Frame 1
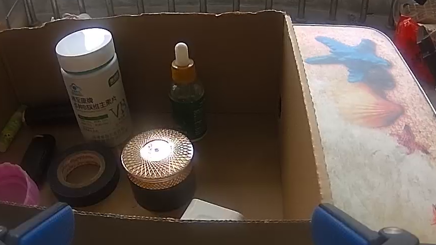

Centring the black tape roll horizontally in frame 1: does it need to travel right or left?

Right.

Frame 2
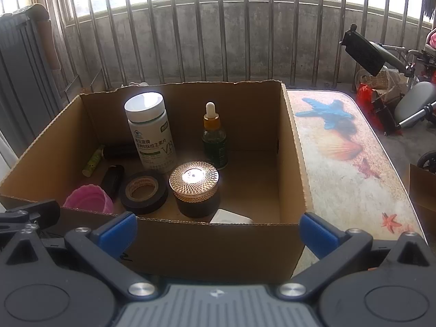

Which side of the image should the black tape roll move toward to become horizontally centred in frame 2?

Right.

